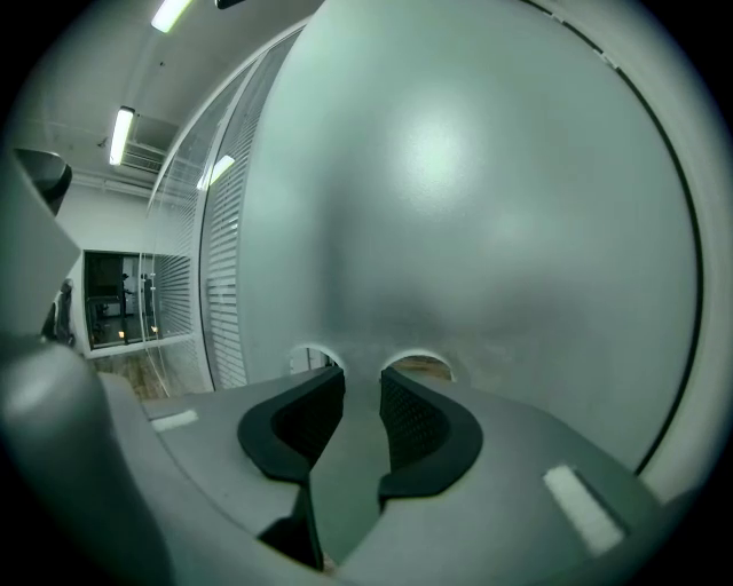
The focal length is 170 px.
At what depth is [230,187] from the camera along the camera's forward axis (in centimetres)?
30.7

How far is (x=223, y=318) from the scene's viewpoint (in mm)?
325

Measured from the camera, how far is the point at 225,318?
12.72 inches

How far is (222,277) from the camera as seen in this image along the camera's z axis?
31.9 centimetres

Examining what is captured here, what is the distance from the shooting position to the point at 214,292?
33.7 cm
